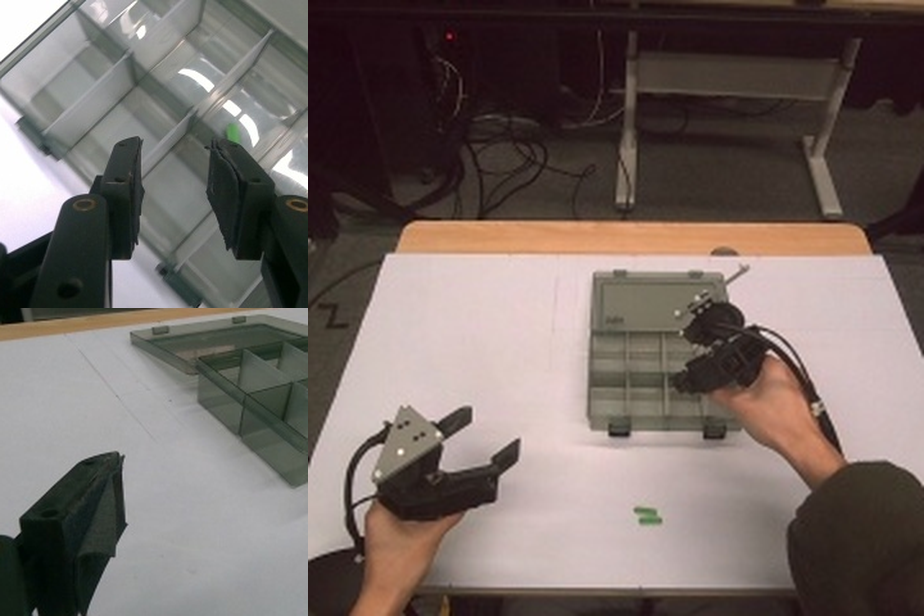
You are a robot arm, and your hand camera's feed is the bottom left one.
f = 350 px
(1) Which is farther from the spot the photo was taken from, the point at (243, 523) or the point at (165, 594)?
Solution: the point at (243, 523)
(2) Could you estimate how far the point at (191, 484) is from the camera?
Solution: about 0.228 metres
(3) Nearer to camera: the point at (108, 432), or the point at (174, 504)?
Solution: the point at (174, 504)
(4) Please determine how far apart the point at (40, 482) and the point at (174, 504) are.
Solution: about 0.086 metres
(5) Tell me how far into the scene the point at (40, 482) sits, measured from the camera.
Solution: about 0.233 metres
